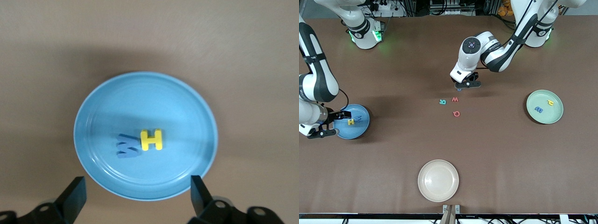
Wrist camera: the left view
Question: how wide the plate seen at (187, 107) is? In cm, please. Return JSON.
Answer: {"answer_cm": 19.7}

